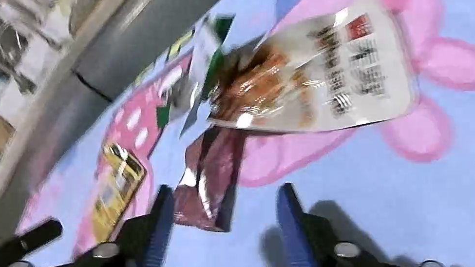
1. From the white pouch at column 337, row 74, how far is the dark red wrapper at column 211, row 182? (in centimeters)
About 9.8cm.
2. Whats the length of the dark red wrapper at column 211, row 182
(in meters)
About 0.066m.
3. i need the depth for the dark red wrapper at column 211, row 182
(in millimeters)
About 182mm.
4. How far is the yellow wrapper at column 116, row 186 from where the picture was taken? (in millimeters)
About 301mm.
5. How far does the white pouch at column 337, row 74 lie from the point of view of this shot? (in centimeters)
About 15.4cm.
